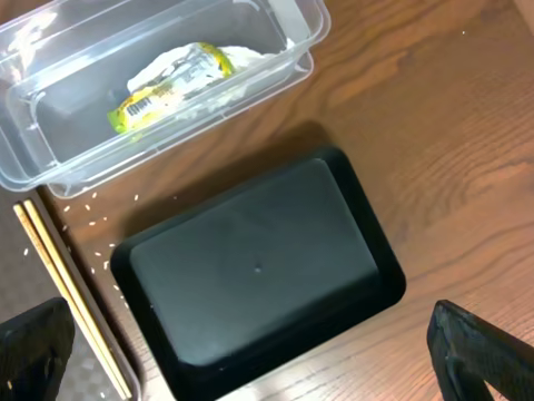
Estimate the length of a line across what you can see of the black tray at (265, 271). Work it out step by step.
Real span ≈ 27.7 cm
Opposite edges: (142, 333), (376, 218)
Span in pixels = √((376 − 142)² + (333 − 218)²) = 261 px
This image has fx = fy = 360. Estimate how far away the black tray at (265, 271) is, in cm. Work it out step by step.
Depth = focal length × real span / span in pixels = 360 × 27.7 / 261 = 38.2 cm
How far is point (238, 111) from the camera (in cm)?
41.1
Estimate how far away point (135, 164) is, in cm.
40.1
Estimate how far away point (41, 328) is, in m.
0.082
